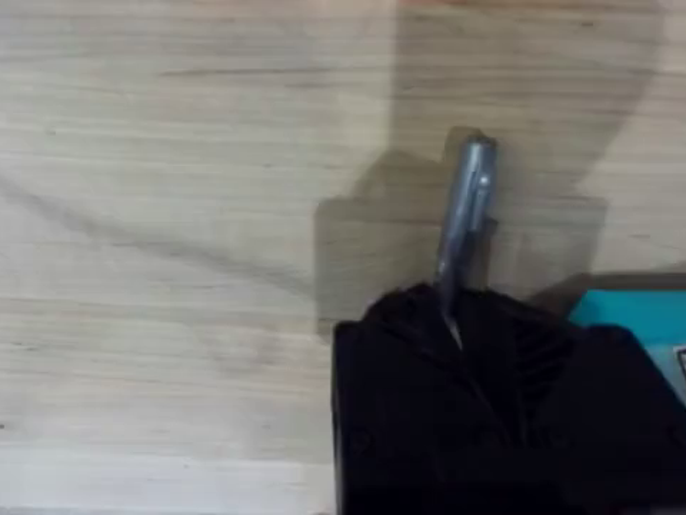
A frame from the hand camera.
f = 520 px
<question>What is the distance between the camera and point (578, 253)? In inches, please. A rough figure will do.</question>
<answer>approximately 8in</answer>
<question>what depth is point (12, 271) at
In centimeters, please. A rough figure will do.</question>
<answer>approximately 19cm</answer>
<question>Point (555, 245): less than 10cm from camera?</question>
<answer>no</answer>
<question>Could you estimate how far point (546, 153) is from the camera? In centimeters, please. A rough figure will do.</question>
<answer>approximately 18cm</answer>
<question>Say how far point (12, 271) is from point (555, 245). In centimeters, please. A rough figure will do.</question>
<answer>approximately 21cm</answer>
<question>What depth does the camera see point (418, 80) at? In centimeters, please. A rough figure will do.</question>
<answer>approximately 17cm</answer>
